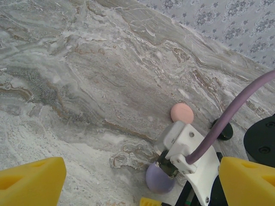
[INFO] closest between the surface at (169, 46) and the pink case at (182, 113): the pink case at (182, 113)
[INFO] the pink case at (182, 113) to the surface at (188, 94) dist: 7.4 cm
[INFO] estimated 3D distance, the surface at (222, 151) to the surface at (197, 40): 32.4 cm
